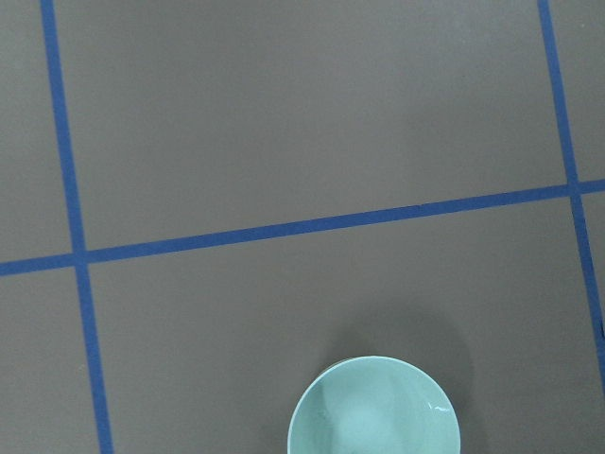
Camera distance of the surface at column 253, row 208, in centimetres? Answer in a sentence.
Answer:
The distance between the lens and the surface at column 253, row 208 is 32 cm.
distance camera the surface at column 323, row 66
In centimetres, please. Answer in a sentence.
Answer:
The surface at column 323, row 66 has a depth from the camera of 33 cm.
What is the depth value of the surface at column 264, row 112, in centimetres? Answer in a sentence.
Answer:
The distance between the camera and the surface at column 264, row 112 comes out to 32 cm.
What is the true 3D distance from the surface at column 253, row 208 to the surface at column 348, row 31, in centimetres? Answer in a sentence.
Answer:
The surface at column 348, row 31 lies at a distance from the surface at column 253, row 208 of about 15 cm.
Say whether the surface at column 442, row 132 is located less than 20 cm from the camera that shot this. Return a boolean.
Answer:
False
